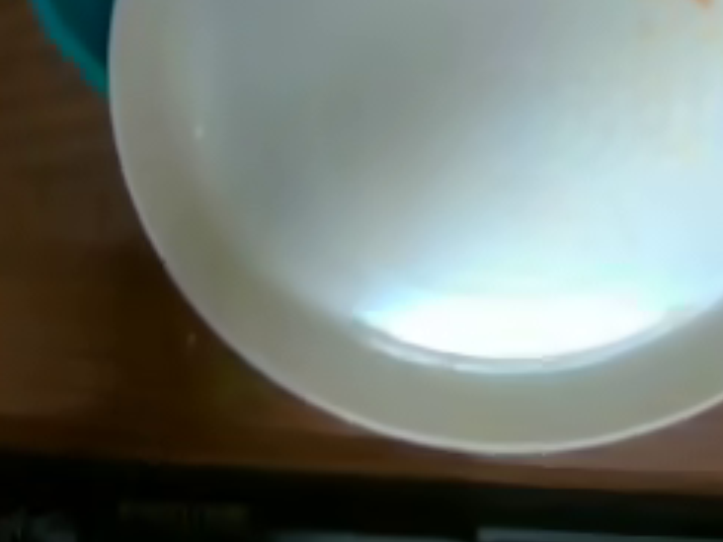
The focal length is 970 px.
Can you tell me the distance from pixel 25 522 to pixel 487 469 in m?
0.16

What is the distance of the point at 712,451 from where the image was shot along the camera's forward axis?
32.6 cm

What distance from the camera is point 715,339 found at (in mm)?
254

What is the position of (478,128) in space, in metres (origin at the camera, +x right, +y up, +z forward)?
(0.031, 0.037, 0.247)

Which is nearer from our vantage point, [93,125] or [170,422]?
[93,125]

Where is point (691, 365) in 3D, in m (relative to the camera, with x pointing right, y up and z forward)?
(0.090, -0.026, 0.254)

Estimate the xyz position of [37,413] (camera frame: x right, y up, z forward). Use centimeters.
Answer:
(-11.1, -4.9, 34.8)

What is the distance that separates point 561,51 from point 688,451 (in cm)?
16.4

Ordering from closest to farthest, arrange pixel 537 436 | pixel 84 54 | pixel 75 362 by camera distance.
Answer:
pixel 84 54 → pixel 537 436 → pixel 75 362

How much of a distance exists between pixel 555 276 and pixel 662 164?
44mm

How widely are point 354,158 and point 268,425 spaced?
0.402 ft

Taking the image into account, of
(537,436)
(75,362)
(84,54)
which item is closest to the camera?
(84,54)

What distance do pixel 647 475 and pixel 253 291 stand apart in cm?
16.3

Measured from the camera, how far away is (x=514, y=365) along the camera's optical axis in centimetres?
27.6

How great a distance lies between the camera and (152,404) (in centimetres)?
33.9

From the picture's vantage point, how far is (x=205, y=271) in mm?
257

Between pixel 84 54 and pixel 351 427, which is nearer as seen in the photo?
pixel 84 54

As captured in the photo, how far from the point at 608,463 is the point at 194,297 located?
6.47 inches

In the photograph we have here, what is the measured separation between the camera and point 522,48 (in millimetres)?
233

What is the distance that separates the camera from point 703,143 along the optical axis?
0.787 feet

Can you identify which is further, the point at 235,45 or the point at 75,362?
the point at 75,362

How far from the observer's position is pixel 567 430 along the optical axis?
0.855ft

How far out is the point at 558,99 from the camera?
239 mm
